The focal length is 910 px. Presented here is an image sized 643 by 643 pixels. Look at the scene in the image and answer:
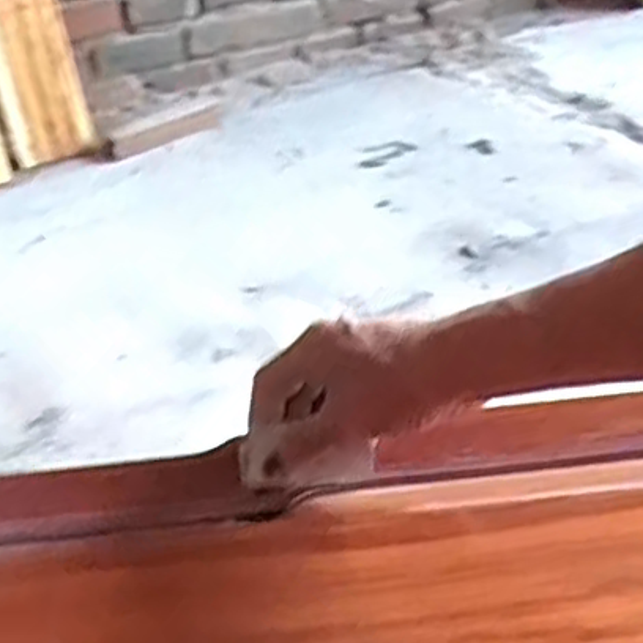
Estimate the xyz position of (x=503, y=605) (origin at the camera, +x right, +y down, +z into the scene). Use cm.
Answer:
(9.1, 14.3, 45.6)

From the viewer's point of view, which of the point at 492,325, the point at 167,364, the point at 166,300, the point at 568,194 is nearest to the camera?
the point at 492,325

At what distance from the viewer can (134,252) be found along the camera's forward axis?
1230mm

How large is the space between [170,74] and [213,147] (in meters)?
0.314

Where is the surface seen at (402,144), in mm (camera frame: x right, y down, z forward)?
(124, -270, 1393)

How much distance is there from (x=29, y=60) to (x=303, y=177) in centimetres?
50.0

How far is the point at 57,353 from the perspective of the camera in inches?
42.30

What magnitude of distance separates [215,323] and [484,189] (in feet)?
1.493

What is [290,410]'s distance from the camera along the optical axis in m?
0.521

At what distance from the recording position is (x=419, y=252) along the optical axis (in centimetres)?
120.7

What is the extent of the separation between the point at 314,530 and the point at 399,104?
3.738 feet

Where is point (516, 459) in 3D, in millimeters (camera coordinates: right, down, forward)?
(113, 80, 530)

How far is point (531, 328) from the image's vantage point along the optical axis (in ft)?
1.348

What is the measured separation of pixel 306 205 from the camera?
4.288ft

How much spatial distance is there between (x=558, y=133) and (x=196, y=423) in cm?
78.9

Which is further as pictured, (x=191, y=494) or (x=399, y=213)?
(x=399, y=213)

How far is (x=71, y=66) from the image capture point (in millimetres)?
1495

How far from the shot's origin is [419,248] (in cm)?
121.5

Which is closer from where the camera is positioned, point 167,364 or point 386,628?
point 386,628

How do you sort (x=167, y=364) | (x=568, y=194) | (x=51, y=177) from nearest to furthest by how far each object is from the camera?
1. (x=167, y=364)
2. (x=568, y=194)
3. (x=51, y=177)

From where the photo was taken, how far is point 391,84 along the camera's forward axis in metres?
1.615

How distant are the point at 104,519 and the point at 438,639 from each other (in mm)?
197

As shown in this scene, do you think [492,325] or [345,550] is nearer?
[492,325]
